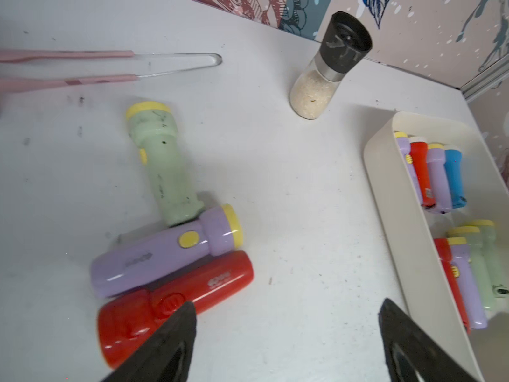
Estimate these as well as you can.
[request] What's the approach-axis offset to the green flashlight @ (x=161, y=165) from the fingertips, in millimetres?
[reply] Still 134 mm.
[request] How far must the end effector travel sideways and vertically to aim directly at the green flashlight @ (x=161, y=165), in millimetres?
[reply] 122 mm to the left and 11 mm up to line up with the green flashlight @ (x=161, y=165).
